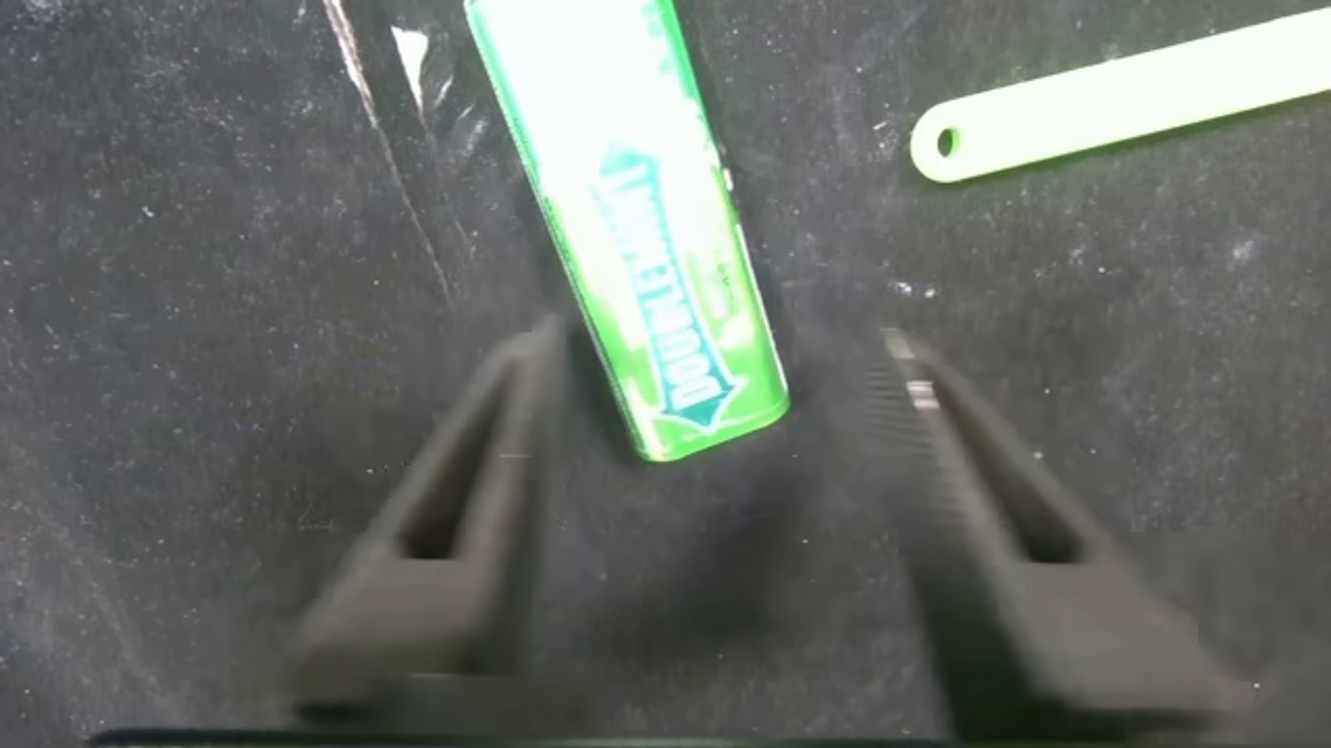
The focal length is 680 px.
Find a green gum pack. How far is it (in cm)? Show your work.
Position in the image: (585, 55)
Endpoints: (554, 237), (723, 173)
Apparent span = √((723 - 554)² + (237 - 173)²) = 181 px
Physical span ≈ 2.9 cm
Distance = focal length · physical span / apparent span = 680 · 2.9 / 181 = 10.9 cm
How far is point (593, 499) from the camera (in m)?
0.141
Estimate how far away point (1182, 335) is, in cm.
14.7
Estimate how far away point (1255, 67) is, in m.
0.121
